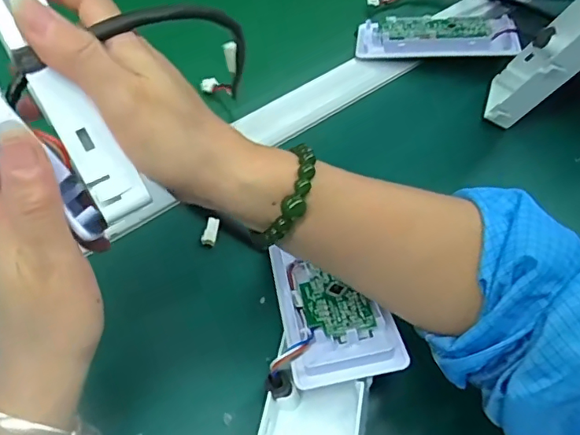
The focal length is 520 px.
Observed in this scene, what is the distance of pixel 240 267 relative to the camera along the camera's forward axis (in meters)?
0.372

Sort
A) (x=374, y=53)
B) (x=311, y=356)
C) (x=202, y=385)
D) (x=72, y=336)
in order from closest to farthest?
(x=72, y=336) → (x=311, y=356) → (x=202, y=385) → (x=374, y=53)

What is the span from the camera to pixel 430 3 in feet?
1.858

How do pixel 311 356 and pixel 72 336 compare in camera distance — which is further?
pixel 311 356

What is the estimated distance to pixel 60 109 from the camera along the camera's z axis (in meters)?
0.214

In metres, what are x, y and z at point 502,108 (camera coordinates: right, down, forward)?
(0.178, -0.092, 0.447)

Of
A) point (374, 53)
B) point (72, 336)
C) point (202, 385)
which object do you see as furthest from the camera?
point (374, 53)

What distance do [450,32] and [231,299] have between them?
0.324 meters

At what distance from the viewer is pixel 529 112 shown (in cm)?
44.0

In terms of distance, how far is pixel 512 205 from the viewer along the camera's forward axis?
278mm

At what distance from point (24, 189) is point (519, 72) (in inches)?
16.73

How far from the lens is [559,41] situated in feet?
1.436

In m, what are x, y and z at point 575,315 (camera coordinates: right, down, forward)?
(0.126, 0.044, 0.234)

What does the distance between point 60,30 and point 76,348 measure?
129 mm

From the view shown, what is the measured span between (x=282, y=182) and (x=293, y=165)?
0.036 feet

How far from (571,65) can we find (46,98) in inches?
14.50

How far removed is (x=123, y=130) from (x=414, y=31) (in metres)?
0.367

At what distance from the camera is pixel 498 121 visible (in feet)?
1.496

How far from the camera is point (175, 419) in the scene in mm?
318

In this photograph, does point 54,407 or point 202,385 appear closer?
point 54,407

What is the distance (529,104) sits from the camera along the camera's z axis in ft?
1.420

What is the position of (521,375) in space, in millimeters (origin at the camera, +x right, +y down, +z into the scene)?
(106, 73, 241)
